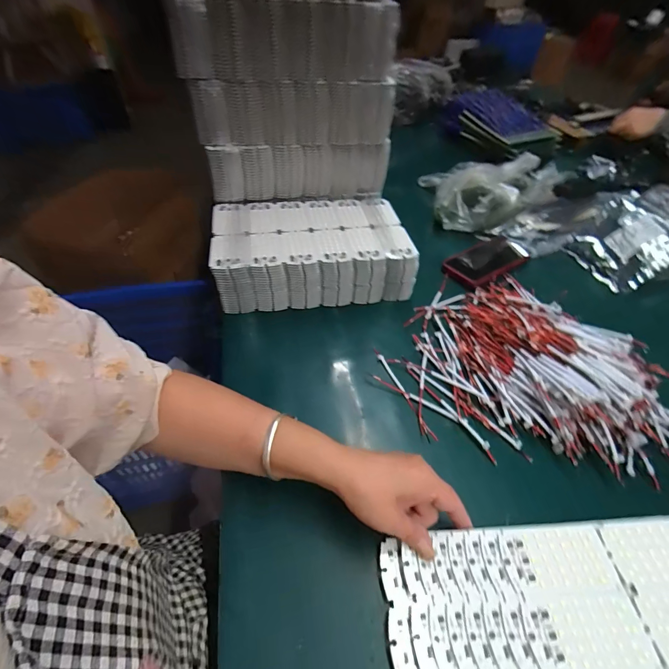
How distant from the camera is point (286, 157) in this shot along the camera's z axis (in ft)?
1.944

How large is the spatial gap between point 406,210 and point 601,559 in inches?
27.90

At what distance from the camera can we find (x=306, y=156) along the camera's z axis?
0.599m

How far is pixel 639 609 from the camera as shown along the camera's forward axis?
0.290 m

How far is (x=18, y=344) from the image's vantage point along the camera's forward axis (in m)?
0.221

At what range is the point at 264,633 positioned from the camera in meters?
0.299

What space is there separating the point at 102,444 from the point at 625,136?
1.353 meters

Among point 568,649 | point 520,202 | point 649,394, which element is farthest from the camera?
point 520,202

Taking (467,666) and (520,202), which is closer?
(467,666)

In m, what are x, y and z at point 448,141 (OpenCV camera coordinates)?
(0.384, -0.647, 1.219)

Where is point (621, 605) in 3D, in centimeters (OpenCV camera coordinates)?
(22.9, 21.6, 29.0)

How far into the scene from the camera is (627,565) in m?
0.308

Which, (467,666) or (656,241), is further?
(656,241)

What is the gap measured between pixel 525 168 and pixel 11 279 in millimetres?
853

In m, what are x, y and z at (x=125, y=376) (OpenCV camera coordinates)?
(-0.171, 0.034, 0.298)

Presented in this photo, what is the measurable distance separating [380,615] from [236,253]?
0.442 meters

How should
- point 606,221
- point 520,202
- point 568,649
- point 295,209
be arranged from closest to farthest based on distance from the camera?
point 568,649, point 295,209, point 606,221, point 520,202

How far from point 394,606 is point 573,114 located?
1368mm

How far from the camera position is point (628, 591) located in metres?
0.299

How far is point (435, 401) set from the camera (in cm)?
46.0

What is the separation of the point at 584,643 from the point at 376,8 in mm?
724

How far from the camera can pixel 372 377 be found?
0.488m

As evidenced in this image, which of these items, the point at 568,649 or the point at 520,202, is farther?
the point at 520,202
